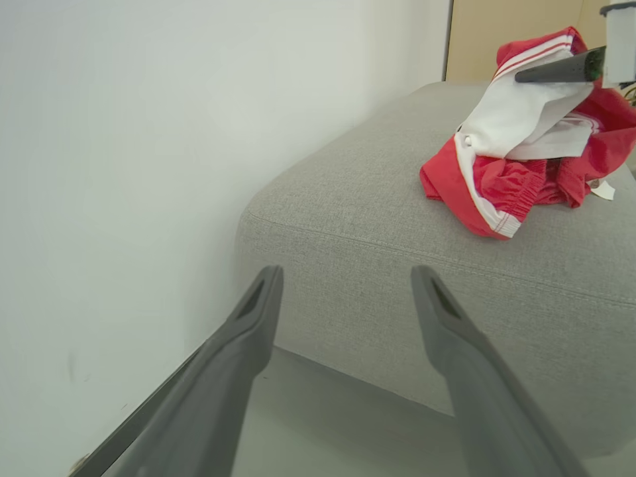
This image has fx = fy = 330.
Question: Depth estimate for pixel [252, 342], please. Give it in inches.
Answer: It's about 3.1 inches away.

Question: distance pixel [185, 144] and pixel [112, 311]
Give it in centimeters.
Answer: I'd say 24.4 centimeters.

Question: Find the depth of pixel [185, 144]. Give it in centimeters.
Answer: Roughly 46.6 centimeters.

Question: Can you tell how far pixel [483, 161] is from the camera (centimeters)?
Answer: Approximately 31.3 centimeters.

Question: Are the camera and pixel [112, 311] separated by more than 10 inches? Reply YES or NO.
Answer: YES.

